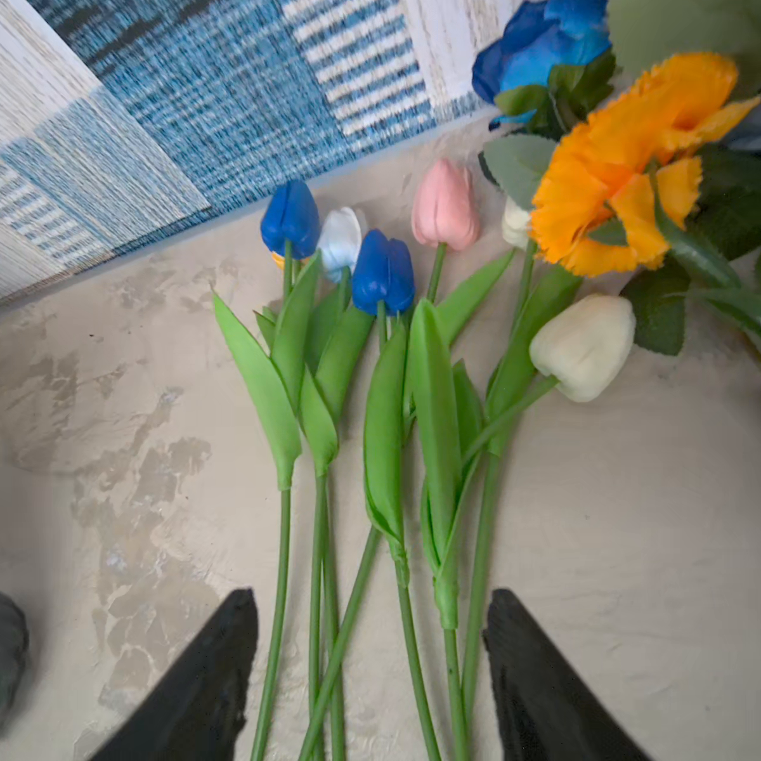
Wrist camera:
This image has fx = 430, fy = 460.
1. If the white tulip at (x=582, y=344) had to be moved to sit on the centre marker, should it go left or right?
Left
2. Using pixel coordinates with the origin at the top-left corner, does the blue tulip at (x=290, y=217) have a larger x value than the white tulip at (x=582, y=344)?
No
